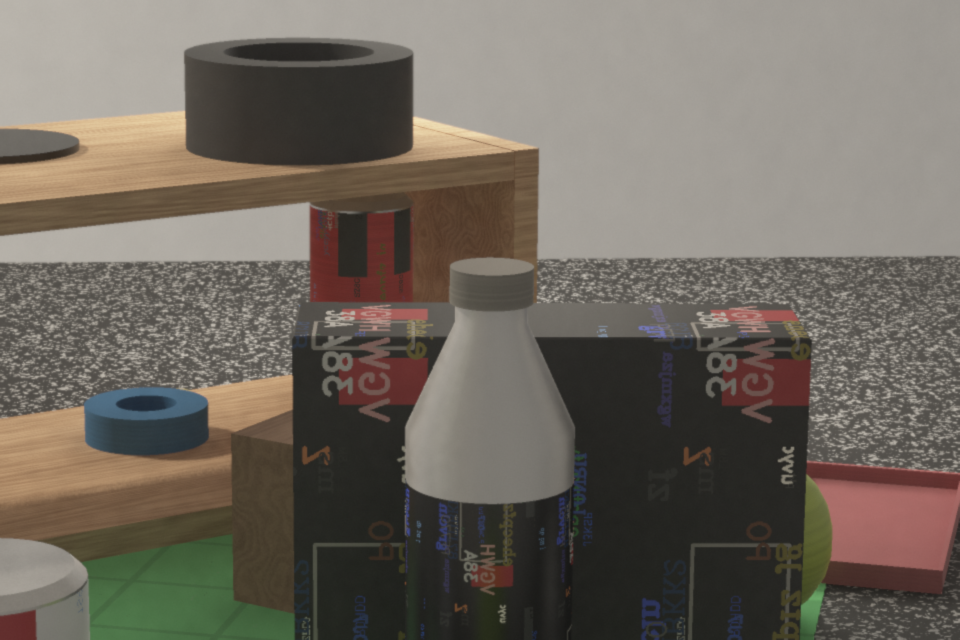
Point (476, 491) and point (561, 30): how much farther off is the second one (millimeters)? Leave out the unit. 3381
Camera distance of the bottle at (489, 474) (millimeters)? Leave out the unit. 884
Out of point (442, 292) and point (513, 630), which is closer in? point (513, 630)
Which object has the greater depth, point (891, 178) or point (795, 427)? point (891, 178)
